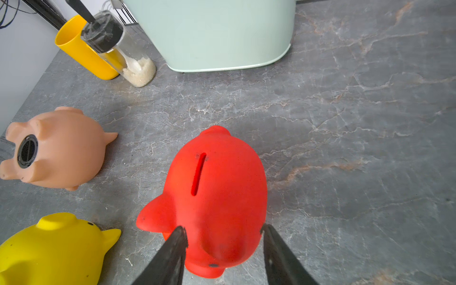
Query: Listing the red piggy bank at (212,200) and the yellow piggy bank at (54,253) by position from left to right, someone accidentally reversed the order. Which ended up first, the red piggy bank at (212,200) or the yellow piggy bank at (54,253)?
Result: the red piggy bank
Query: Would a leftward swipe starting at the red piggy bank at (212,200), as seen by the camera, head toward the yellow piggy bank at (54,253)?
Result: yes
